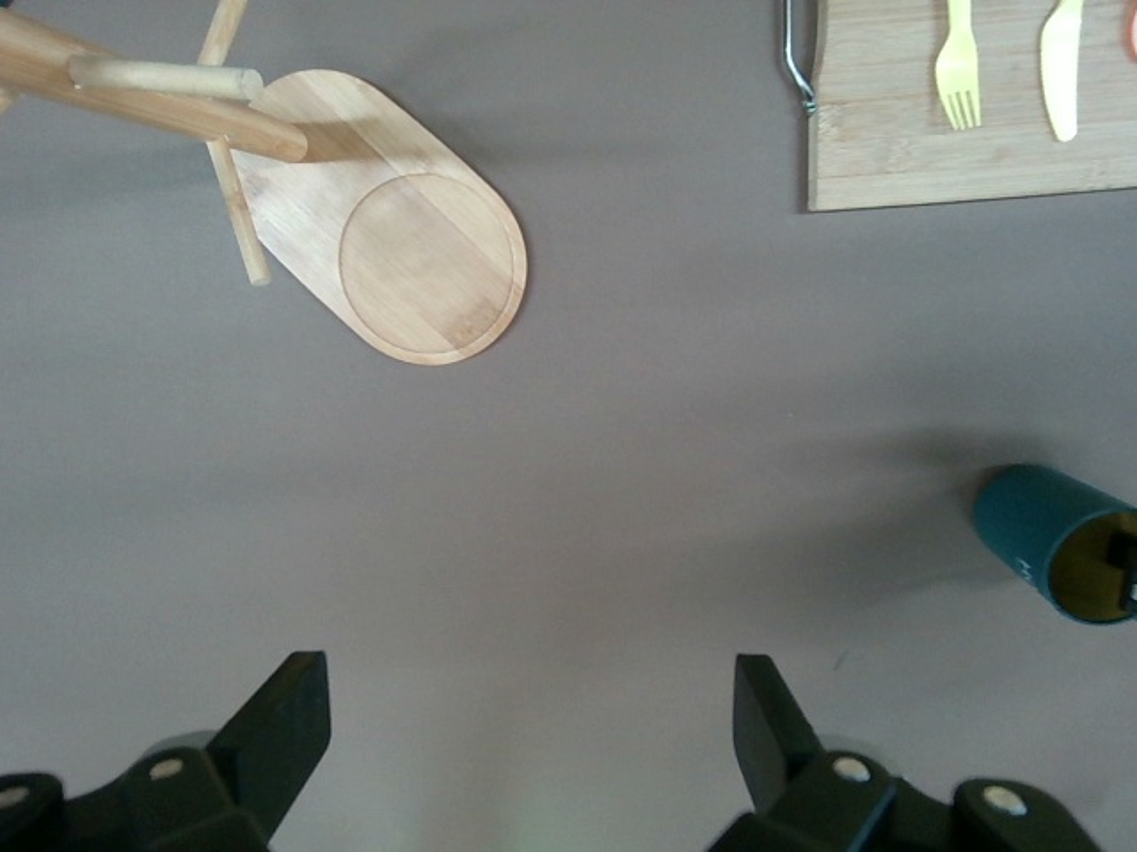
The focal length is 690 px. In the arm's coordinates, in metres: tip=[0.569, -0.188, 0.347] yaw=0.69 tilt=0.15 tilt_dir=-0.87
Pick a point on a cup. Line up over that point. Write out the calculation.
Cup: at (1047, 531)
Going straight down, the gripper lands at: (558, 403)
Error right in the image ≈ 0.323 m
Error up in the image ≈ -0.077 m
Image right, in the arm's axes = (cos(yaw), sin(yaw)) = (cos(0.69), sin(0.69)) = (0.771, 0.637)
Image up, in the arm's axes = (-sin(yaw), cos(yaw)) = (-0.637, 0.771)
Move = error right × image right + error up × image up = 0.323 × (0.771, 0.637) + (-0.077) × (-0.637, 0.771) = (0.298, 0.146) m
Goal = tip + move = (0.569, -0.188) + (0.298, 0.146) = (0.867, -0.042) m
Length of the move = √(0.298² + 0.146²) = 0.332 m
Lined up to begin with (within 0.02 m)? 0.332 ≥ 0.02, so no
